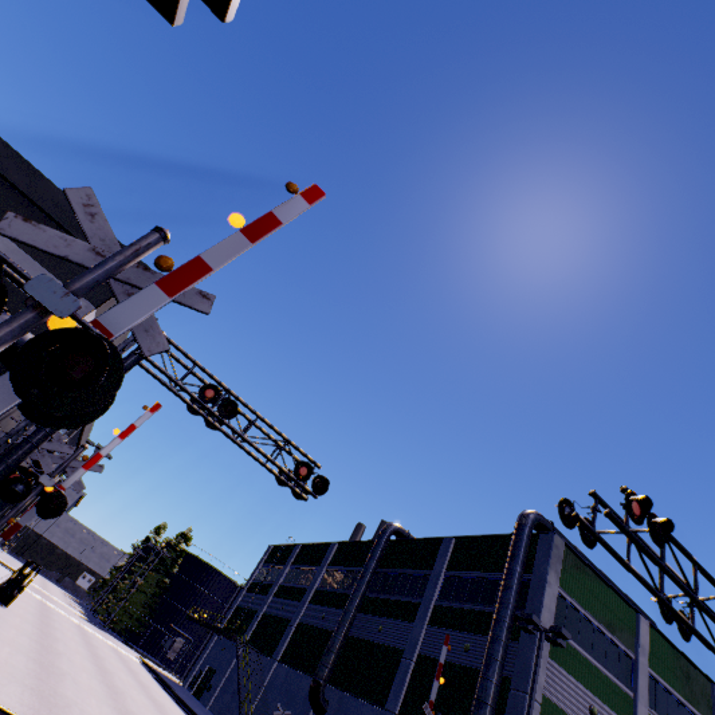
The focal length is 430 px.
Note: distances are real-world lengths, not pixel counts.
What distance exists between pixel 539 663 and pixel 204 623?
37966mm

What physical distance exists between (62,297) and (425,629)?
28.8 meters

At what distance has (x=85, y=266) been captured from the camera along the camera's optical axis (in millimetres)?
4352

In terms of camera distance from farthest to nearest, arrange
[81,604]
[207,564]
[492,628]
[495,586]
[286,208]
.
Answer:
[81,604]
[207,564]
[495,586]
[492,628]
[286,208]

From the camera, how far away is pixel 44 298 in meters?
3.85

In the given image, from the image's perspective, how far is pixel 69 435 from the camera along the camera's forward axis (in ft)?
107

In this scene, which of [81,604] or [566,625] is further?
[81,604]

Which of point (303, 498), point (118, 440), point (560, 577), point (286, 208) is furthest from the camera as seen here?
point (560, 577)

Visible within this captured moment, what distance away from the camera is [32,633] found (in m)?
23.5

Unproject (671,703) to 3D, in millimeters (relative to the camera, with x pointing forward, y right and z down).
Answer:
(24395, 17838, 19443)

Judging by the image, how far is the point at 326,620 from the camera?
35111 millimetres

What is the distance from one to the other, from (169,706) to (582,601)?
1046 inches

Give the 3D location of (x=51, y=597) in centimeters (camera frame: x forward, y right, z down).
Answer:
(5388, -3506, 2745)

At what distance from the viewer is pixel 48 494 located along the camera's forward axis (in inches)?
525

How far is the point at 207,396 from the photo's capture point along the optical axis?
1441cm

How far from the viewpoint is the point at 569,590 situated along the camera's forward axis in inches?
902

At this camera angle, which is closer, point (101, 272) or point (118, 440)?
point (101, 272)

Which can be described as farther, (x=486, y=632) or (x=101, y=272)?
(x=486, y=632)

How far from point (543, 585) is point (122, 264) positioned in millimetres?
24483

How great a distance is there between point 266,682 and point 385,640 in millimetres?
13461

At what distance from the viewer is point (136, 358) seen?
561 inches

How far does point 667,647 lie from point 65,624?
42838 millimetres

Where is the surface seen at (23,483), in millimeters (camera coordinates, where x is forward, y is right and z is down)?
(12440, -8952, 3332)
